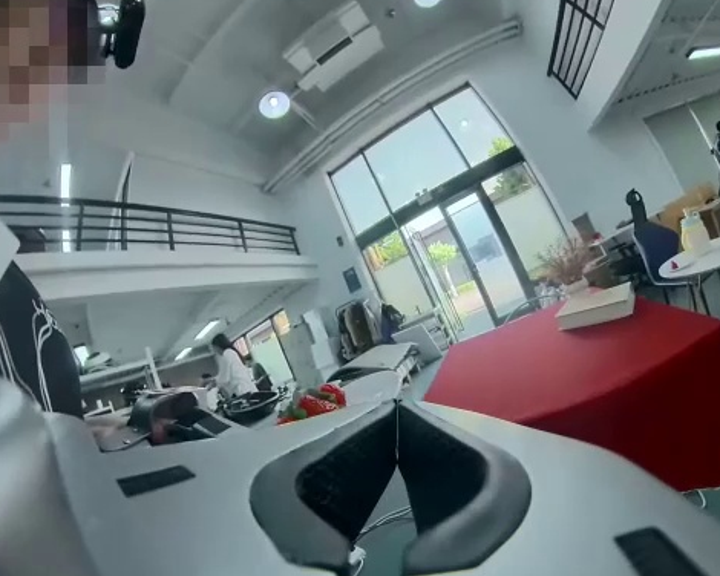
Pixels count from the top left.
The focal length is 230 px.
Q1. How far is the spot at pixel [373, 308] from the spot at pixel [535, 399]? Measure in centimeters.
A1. Around 379.2 centimeters

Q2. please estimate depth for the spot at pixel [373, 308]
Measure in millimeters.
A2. Around 4126 millimeters

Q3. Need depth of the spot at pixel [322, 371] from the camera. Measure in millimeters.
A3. Around 4419 millimeters

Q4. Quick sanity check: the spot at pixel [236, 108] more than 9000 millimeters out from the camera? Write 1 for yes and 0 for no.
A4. 0

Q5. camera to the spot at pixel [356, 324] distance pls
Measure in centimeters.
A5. Around 405.1 centimeters

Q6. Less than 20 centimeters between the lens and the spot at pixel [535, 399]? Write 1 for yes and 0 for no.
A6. 0

